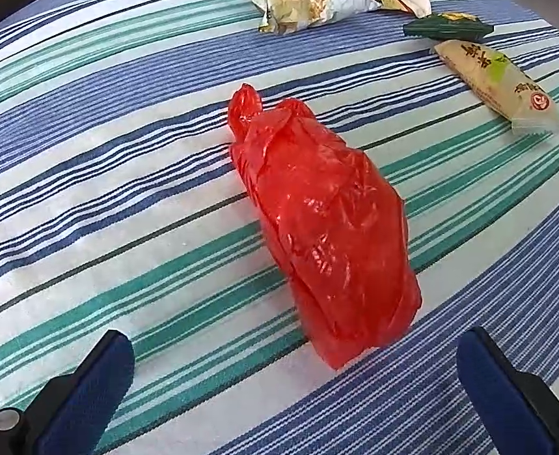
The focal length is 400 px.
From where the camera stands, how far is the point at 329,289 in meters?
0.093

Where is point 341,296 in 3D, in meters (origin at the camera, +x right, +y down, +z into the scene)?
(0.014, 0.016, 0.092)

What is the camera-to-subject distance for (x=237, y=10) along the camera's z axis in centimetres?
25.4

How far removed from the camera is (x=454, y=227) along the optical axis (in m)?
0.154

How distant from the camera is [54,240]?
138 millimetres

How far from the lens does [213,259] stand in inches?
5.46

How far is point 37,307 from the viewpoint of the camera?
0.397ft

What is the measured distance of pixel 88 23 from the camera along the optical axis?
0.238m

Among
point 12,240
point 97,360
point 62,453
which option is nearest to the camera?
point 62,453

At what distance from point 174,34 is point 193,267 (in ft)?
0.556

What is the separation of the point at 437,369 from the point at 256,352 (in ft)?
0.198

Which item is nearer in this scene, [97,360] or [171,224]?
[97,360]

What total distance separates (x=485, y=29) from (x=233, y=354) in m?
0.255

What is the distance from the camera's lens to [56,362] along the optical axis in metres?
0.111

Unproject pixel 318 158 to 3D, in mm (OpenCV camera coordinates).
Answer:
(11, -19, 107)

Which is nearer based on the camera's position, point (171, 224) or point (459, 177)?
point (171, 224)

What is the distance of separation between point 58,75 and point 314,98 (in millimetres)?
152

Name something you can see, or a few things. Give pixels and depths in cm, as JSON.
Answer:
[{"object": "green wrapper", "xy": [449, 28], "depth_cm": 21.5}, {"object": "beige snack wrapper", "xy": [498, 87], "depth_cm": 19.7}, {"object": "red plastic bag", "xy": [329, 220], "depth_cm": 9.5}]
